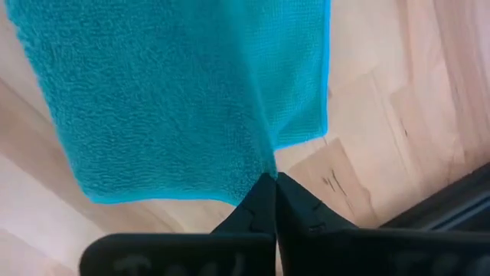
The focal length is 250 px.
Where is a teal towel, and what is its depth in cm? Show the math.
Pixel: (182, 80)
Edges: (47, 102), (325, 102)
Size in pixels = 325 - 47 = 278 px
True size ≈ 15.6 cm
Depth = focal length × true size / size in pixels = 250 × 15.6 / 278 = 14.0 cm
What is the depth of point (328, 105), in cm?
16.6
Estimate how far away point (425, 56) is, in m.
0.163
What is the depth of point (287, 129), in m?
0.155
